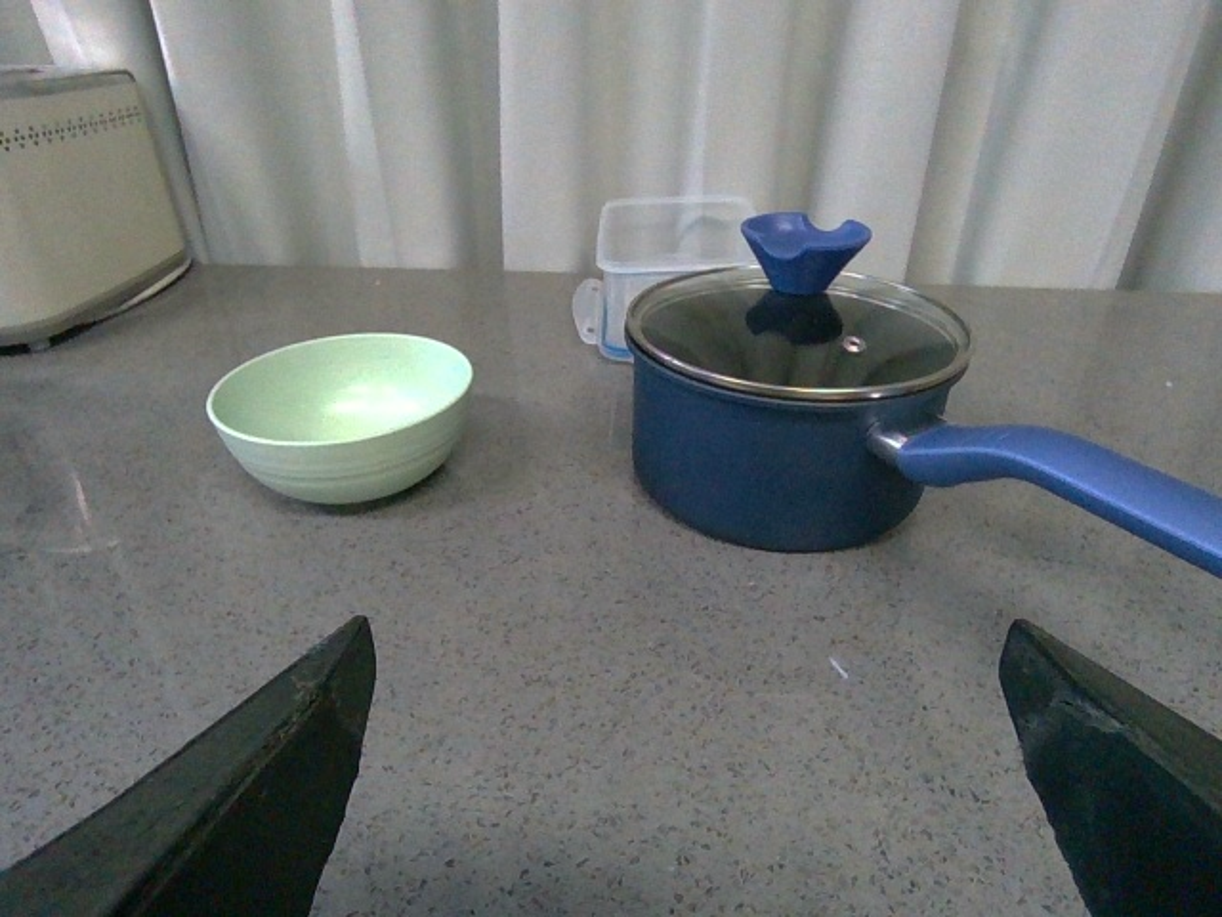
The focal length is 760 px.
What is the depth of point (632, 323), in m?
0.373
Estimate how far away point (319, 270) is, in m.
0.759
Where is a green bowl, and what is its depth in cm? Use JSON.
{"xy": [346, 419], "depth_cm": 44.6}
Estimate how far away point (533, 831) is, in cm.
23.7
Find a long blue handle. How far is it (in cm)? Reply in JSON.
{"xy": [1152, 505], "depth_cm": 23.0}
